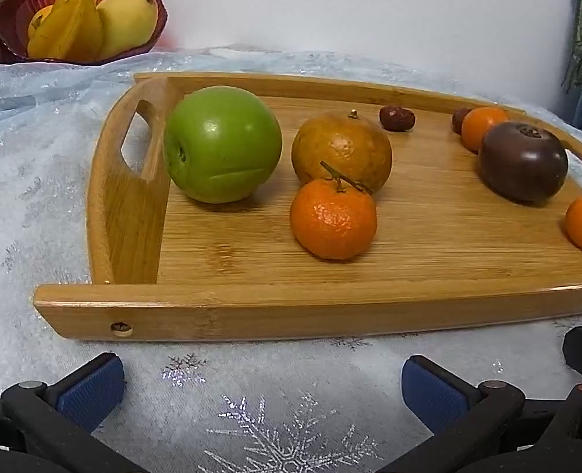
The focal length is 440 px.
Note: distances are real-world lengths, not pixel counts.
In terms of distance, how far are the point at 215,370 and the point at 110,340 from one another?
0.044 m

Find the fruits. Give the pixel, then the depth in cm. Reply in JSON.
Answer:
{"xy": [333, 219], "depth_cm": 18.8}

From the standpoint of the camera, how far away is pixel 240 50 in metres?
0.597

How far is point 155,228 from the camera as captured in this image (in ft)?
0.655

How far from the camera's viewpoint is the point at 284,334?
16.7 centimetres

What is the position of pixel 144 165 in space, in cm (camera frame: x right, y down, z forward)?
(-8.5, -4.2, 24.3)

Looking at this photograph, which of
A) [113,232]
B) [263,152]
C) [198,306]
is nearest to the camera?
[198,306]

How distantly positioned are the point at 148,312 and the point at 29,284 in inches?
3.13

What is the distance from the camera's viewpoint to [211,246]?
0.657ft

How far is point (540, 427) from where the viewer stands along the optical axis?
8.1cm

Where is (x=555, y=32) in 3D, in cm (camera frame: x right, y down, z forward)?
(50.3, -38.7, 64.3)

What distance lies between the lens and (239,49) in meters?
0.596

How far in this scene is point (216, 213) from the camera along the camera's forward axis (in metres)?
0.220

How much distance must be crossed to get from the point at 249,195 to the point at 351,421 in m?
0.132

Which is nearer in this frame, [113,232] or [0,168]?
[113,232]

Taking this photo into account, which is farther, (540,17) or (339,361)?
(540,17)

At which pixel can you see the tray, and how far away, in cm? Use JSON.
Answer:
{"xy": [384, 315], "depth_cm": 16.8}

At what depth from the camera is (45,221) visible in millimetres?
212

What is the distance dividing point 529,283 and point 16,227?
0.875ft
